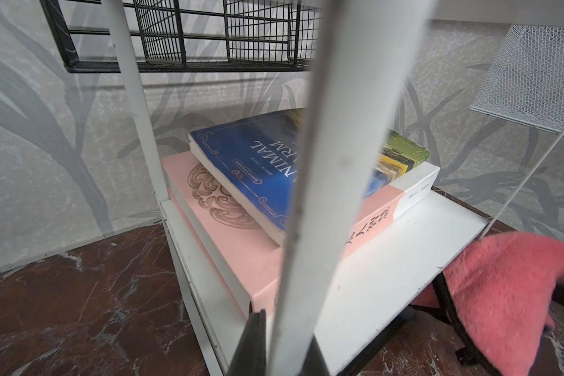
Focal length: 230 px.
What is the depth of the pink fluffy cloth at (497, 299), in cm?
22.8
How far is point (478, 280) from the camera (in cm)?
23.1
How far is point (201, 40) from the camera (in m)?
0.377
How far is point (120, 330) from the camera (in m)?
0.300
